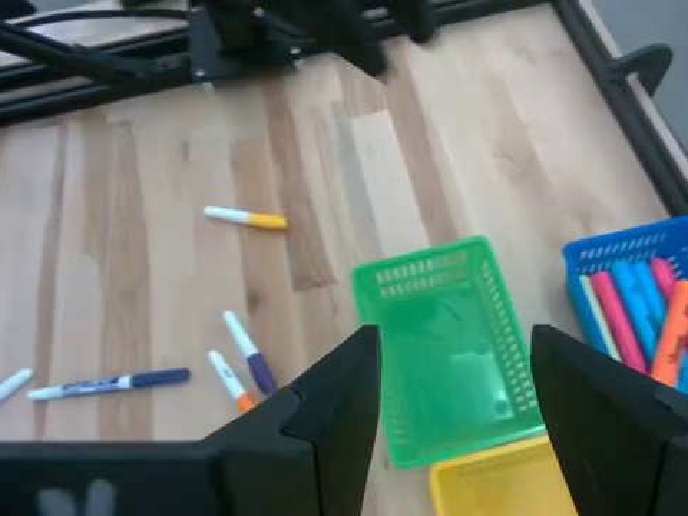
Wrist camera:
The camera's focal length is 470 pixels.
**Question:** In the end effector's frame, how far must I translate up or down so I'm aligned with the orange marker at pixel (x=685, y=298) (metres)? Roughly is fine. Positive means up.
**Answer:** -0.10

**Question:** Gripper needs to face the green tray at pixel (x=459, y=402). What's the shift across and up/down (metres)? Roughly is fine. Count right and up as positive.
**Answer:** [0.03, -0.18]

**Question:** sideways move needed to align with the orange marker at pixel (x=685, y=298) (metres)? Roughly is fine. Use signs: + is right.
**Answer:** 0.21

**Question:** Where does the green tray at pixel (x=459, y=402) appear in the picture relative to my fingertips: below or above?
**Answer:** below

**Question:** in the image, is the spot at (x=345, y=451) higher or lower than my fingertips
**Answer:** lower

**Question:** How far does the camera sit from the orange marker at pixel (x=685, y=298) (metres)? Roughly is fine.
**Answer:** 0.36

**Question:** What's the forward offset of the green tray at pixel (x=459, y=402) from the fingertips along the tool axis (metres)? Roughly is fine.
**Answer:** 0.22

